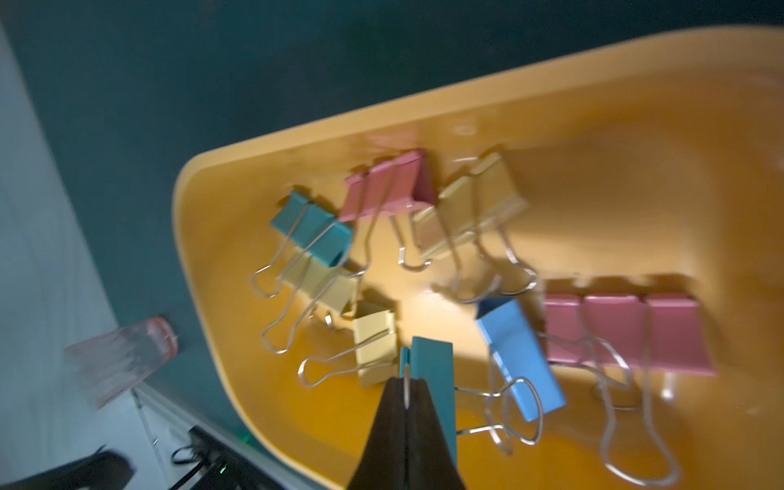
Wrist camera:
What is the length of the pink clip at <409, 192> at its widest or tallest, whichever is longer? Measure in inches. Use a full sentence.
End to end, the pink clip at <409, 192> spans about 2.0 inches.
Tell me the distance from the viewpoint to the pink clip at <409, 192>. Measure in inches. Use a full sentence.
The range from the camera to the pink clip at <409, 192> is 5.1 inches.
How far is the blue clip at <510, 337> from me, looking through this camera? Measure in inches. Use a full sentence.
The distance between the lens and the blue clip at <510, 337> is 5.1 inches.
